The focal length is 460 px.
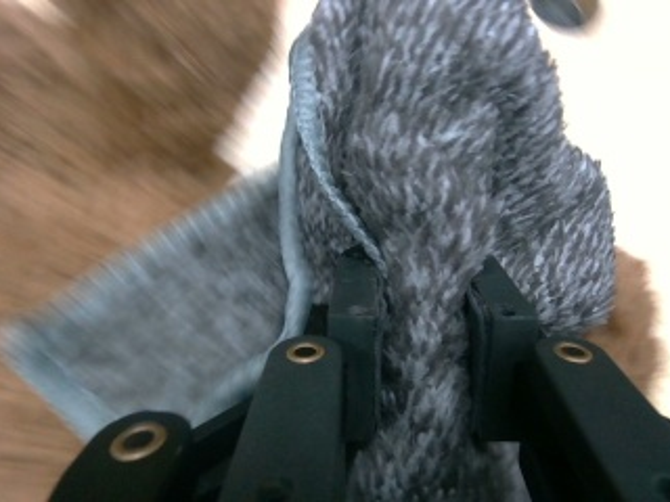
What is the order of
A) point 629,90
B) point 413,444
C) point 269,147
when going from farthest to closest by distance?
point 629,90, point 269,147, point 413,444

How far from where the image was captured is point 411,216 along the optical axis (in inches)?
3.50

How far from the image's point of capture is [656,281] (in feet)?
0.753

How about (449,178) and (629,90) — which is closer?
(449,178)

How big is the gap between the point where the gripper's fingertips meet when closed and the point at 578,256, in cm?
4.7

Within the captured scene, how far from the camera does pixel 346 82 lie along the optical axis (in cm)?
9.6

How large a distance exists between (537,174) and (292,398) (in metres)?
0.080

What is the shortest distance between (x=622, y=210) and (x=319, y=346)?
0.233m

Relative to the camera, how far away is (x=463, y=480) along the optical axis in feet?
0.271

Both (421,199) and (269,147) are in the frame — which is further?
(269,147)

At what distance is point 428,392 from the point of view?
82 millimetres

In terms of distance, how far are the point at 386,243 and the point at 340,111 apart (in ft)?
0.097

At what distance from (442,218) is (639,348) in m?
0.196

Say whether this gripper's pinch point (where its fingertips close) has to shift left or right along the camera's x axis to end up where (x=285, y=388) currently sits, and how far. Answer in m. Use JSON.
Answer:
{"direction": "left", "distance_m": 0.025}

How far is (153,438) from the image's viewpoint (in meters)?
0.061

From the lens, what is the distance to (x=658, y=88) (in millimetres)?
259

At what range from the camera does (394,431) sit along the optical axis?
0.271 ft

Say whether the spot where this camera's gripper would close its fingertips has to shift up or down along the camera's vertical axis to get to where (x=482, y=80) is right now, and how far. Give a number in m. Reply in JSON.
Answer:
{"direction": "up", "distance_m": 0.045}

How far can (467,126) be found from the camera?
9.3 cm

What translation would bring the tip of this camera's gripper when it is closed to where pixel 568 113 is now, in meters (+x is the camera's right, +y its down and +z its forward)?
(0.115, -0.087, 0.137)

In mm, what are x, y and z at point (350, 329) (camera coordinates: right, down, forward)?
(3, 13, 78)

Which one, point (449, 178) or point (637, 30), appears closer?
point (449, 178)

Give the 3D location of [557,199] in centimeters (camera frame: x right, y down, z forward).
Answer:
(5.7, -1.3, 11.1)

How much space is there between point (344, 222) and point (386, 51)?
0.036m

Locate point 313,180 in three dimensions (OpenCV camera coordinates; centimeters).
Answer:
(-0.5, -1.6, 10.2)

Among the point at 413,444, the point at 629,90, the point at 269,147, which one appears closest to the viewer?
the point at 413,444
